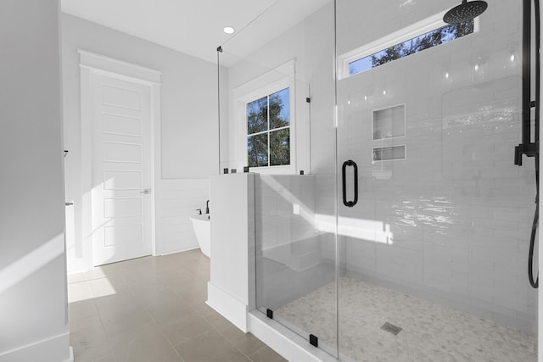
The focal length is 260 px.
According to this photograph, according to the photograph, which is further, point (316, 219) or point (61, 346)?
point (316, 219)

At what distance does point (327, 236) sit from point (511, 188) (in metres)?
1.28

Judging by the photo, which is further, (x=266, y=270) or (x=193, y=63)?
(x=193, y=63)

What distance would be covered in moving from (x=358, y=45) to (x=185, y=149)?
8.99 ft

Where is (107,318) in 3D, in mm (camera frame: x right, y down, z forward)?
(-1287, 1077, 2010)

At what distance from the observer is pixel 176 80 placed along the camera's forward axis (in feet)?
12.6

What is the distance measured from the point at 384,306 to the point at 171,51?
4.14 metres

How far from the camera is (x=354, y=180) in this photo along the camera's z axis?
2.34 meters

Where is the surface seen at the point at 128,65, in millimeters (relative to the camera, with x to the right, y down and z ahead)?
(-1881, -1518, 3373)

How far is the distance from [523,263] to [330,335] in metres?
1.34

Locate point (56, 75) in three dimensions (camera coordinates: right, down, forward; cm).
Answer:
(-127, -62, 152)

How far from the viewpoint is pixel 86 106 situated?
122 inches

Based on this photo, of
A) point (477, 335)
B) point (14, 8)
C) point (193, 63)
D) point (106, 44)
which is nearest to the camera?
point (14, 8)

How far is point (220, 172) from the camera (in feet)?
8.28

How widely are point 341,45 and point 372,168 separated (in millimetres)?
1190

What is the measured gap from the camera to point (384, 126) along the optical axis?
2.24 meters

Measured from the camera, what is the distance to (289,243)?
214cm

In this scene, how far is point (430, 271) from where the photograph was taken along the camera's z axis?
202 centimetres

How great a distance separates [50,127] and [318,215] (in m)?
1.96

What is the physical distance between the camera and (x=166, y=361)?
1530mm

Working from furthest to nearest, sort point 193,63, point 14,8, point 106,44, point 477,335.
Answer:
point 193,63
point 106,44
point 477,335
point 14,8

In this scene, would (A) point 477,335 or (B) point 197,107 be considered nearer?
(A) point 477,335

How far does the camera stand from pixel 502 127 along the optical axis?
170cm
